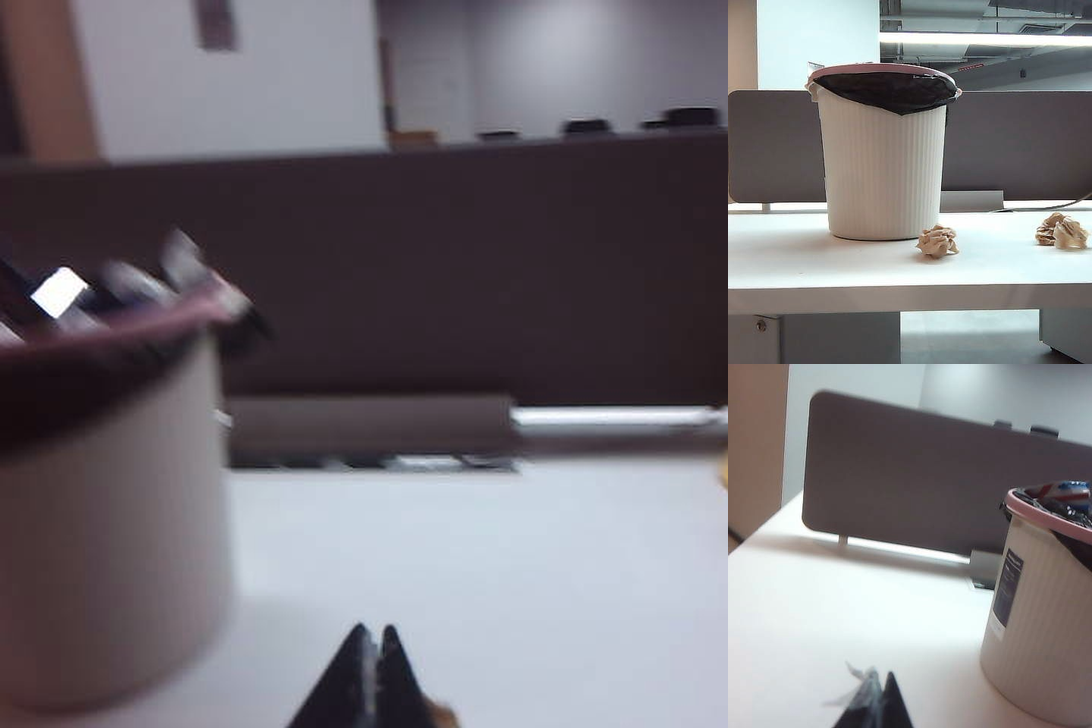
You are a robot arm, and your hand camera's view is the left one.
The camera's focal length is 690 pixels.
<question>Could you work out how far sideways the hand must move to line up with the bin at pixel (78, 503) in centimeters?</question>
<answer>21.2 centimetres left, more or less.</answer>
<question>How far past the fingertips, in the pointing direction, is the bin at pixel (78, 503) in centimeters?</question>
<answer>24.8 centimetres more.</answer>
